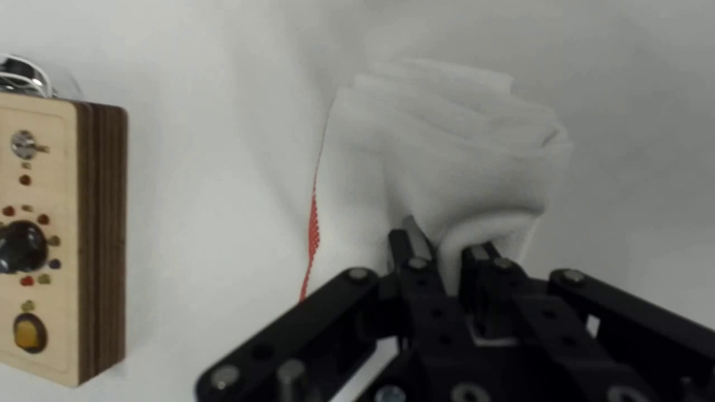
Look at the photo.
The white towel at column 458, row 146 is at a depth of 14.8cm.
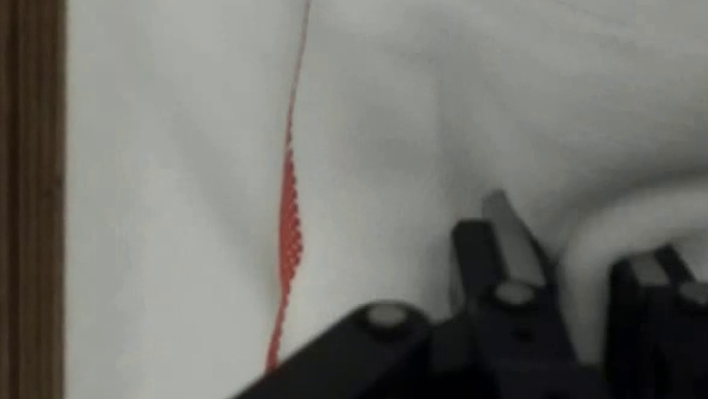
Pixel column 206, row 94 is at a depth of 20.5cm.
